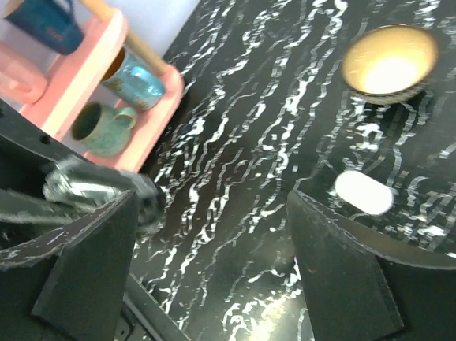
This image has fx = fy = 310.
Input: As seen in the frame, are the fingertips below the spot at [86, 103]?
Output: yes
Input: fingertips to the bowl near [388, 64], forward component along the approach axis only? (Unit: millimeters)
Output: 290 mm
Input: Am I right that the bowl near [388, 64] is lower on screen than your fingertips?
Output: no
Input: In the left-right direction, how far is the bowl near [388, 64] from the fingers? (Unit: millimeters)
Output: 245 mm right
